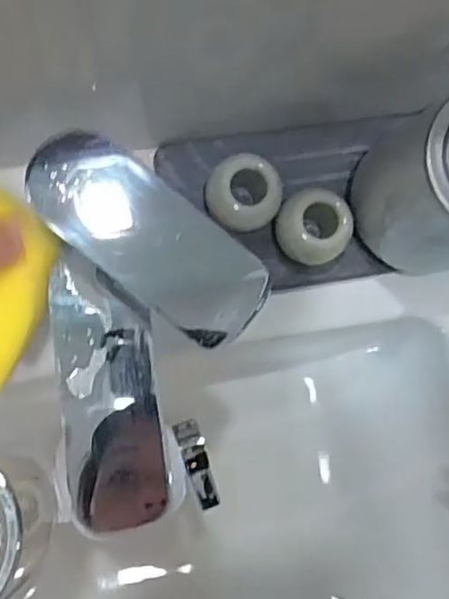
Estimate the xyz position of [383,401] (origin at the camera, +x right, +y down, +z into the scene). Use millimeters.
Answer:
(112, 72, 459)

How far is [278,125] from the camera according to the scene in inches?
15.68

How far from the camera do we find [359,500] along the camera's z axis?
457mm

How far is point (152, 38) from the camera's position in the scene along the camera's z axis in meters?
0.39

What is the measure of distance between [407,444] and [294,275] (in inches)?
5.84

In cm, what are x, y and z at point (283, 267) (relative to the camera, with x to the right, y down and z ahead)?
(3.6, -2.0, 40.1)

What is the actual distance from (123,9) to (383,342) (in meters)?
0.28

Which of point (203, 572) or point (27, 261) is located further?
point (203, 572)

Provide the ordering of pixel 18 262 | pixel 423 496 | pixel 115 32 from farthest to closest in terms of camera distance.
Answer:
pixel 423 496 > pixel 115 32 > pixel 18 262

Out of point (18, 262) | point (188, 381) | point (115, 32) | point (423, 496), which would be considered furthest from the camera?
point (188, 381)

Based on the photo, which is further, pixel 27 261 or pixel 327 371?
pixel 327 371

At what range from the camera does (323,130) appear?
0.40 m

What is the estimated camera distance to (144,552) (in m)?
0.48

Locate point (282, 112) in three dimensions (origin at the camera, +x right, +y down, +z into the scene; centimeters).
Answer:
(3.6, -11.5, 39.7)

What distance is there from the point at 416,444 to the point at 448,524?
0.05 m

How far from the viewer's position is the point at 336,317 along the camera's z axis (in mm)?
429

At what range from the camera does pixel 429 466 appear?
0.44m

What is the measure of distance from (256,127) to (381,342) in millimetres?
175

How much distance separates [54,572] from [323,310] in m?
0.27

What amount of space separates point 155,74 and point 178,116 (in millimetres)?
28

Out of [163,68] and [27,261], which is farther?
[163,68]

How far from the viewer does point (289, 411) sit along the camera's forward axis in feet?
1.59

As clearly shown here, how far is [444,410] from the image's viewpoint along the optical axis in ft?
1.43
